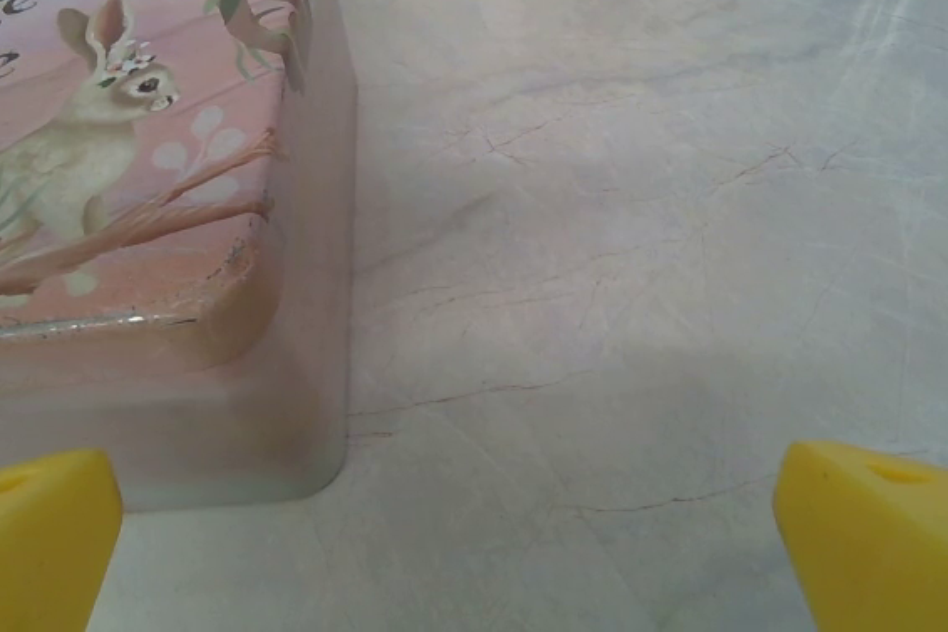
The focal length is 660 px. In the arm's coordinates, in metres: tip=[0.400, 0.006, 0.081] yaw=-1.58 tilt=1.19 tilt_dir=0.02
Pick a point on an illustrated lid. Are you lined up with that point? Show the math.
Illustrated lid: at (109, 27)
Where the gripper would land if lowered straight down: (467, 601)
Gap right in the picture ≈ -0.076 m
Gap up in the picture ≈ 0.100 m
Picture right, in the arm's axes = (cos(yaw), sin(yaw)) = (cos(-1.58), sin(-1.58)) = (-0.009, -1.000)
Picture up, in the arm's axes = (-sin(yaw), cos(yaw)) = (1.000, -0.009)
Move = gap right × picture right + gap up × picture up = -0.076 × (-0.009, -1.000) + 0.100 × (1.000, -0.009) = (0.101, 0.075) m
Target = tip + move = (0.400, 0.006) + (0.101, 0.075) = (0.501, 0.081) m
Length of the move = √(0.101² + 0.075²) = 0.126 m
Lined up (within 0.02 m)? 0.126 ≥ 0.02, so no
